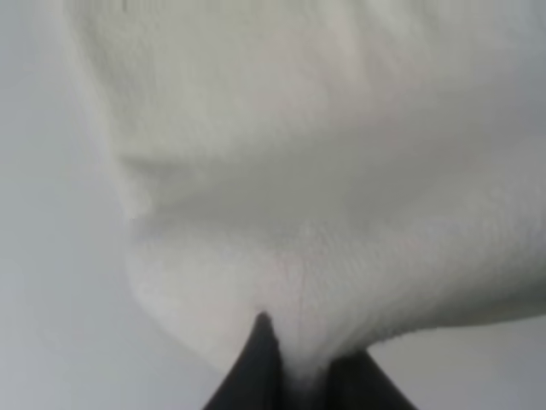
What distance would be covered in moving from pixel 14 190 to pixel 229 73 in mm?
123

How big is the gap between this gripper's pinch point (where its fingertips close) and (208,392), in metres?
0.17

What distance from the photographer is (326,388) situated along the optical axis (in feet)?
0.32

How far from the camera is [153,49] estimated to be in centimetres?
24.2

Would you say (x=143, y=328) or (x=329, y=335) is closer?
(x=329, y=335)

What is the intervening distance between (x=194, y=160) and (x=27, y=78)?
0.324ft

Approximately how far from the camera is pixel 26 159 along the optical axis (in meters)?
0.26

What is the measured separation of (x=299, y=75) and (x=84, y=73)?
0.336 feet

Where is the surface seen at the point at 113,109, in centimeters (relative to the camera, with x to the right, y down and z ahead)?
(-7.7, -4.6, 24.3)

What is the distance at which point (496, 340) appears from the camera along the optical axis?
274 mm

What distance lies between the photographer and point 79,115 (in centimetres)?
26.2

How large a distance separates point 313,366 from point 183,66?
17.7cm

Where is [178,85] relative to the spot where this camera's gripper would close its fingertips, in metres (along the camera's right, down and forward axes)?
(-0.049, -0.087, 0.117)

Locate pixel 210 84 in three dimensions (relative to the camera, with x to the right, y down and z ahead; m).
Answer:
(-0.031, -0.057, 0.239)

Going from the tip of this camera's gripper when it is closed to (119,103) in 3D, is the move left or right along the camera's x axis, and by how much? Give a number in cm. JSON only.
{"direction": "left", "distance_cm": 7.7}

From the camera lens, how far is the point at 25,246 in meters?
0.26

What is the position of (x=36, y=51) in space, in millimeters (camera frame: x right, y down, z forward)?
(-121, -78, 262)

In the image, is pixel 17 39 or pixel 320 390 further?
pixel 17 39

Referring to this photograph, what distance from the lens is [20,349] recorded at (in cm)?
25.8

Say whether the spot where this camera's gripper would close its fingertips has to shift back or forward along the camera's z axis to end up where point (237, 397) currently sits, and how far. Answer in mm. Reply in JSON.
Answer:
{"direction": "back", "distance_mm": 39}

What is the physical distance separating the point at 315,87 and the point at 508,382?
0.19m

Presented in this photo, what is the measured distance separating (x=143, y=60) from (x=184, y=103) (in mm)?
28

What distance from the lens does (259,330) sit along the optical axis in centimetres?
10.9

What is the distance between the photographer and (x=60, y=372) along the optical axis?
0.854 feet
